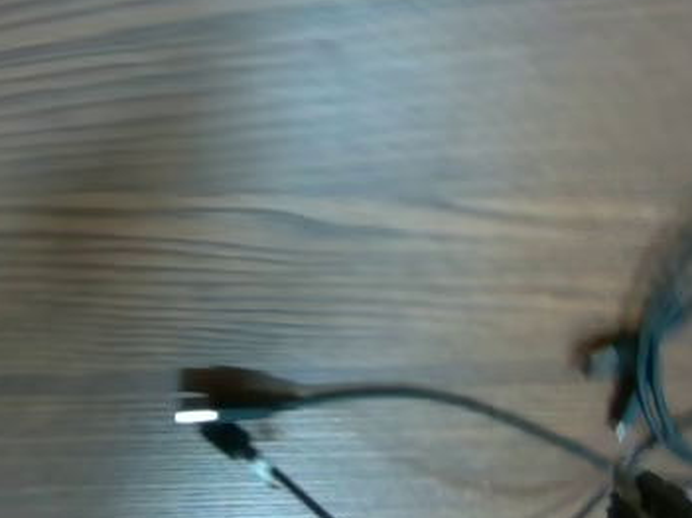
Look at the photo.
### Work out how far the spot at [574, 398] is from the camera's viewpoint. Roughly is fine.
The spot at [574, 398] sits about 298 millimeters away.

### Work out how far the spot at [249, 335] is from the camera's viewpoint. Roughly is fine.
The spot at [249, 335] sits about 264 millimeters away.

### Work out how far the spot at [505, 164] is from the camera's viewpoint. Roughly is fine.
The spot at [505, 164] sits about 270 millimeters away.

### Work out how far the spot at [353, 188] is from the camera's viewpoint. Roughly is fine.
The spot at [353, 188] sits about 260 millimeters away.

